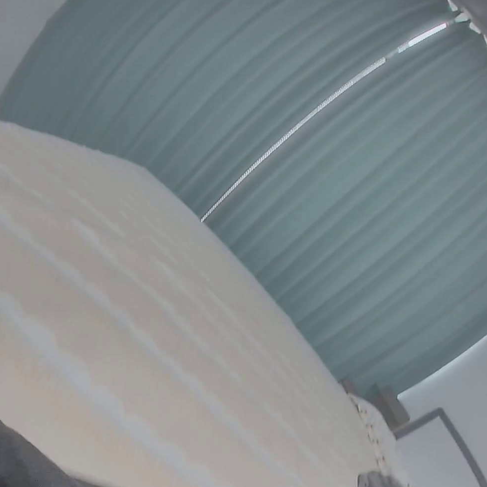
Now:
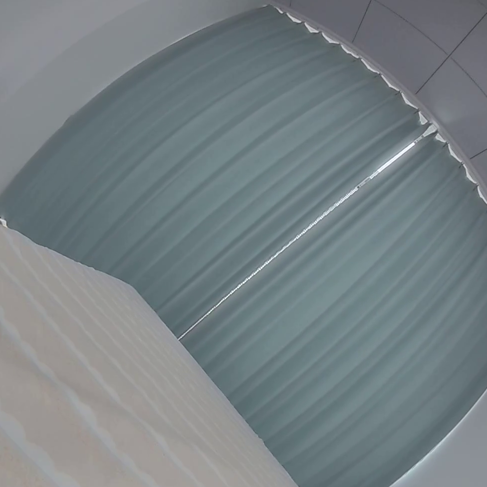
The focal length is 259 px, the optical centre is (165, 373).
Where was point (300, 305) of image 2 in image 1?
[329, 179]
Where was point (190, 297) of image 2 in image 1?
[209, 175]
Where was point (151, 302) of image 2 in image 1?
[169, 184]
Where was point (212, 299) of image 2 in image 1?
[233, 175]
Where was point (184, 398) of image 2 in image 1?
[199, 256]
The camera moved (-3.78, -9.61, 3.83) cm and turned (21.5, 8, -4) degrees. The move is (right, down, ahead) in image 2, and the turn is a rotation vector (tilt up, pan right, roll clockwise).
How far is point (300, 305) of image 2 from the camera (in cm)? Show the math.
Match in image 1: (329, 179)
Lens distortion: too large to triangulate
Estimated depth ≈ 127.0 cm
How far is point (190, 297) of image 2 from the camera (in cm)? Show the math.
Match in image 1: (209, 175)
Lens distortion: too large to triangulate
Estimated depth ≈ 138.0 cm
